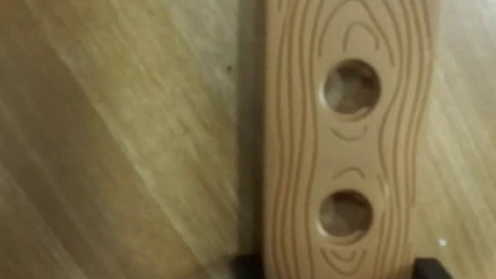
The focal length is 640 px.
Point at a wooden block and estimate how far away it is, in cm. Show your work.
Location: (348, 156)
Endpoints: (261, 180), (415, 193)
Size in pixels = √((415 − 261)² + (193 − 180)²) = 155 px
True size ≈ 3.6 cm
Distance = focal length × true size / size in pixels = 640 × 3.6 / 155 = 14.9 cm
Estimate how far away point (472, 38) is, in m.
0.148
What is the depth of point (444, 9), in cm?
14.6
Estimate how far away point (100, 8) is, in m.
0.144
